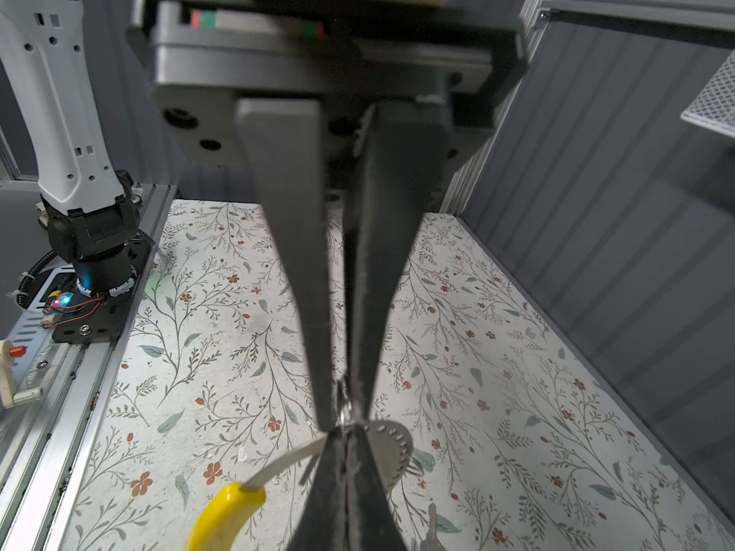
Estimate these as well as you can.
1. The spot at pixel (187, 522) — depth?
11.0 inches.
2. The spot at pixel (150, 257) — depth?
19.6 inches.
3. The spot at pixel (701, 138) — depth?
17.9 inches.
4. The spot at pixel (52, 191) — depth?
12.3 inches.
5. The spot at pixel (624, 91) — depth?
21.1 inches.
